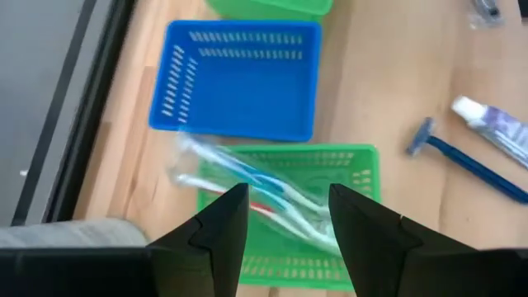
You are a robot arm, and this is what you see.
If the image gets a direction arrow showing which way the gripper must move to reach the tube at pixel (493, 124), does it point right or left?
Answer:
right
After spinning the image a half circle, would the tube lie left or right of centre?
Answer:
left
